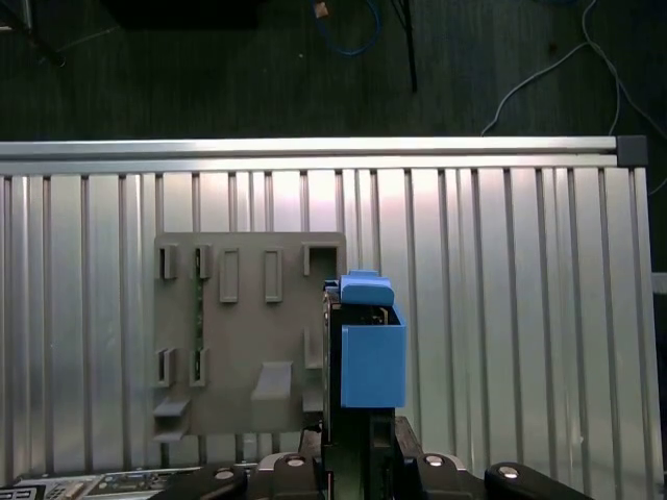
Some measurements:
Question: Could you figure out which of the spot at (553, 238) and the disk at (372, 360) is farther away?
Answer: spot at (553, 238)

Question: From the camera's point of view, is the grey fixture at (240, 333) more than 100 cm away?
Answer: No

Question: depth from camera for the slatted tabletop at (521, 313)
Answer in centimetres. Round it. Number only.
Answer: 48

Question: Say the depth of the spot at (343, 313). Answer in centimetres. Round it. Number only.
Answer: 13

